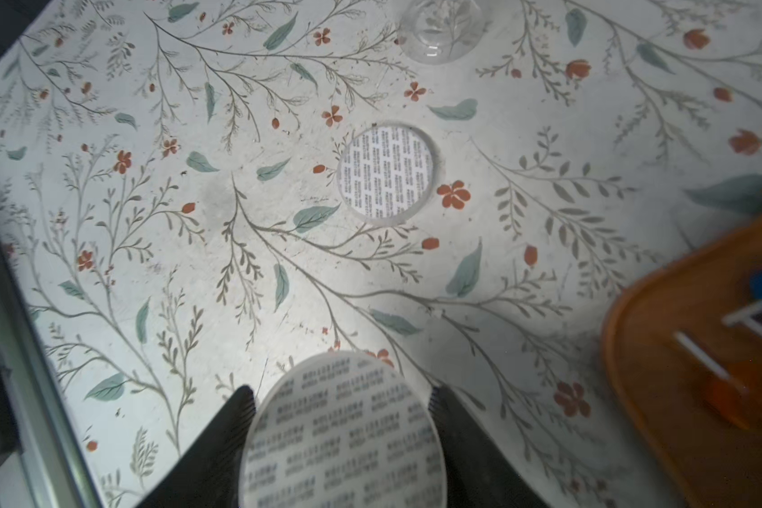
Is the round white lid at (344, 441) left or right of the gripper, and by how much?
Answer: Left: 0.001 meters
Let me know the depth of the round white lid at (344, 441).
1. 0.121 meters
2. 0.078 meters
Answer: 2
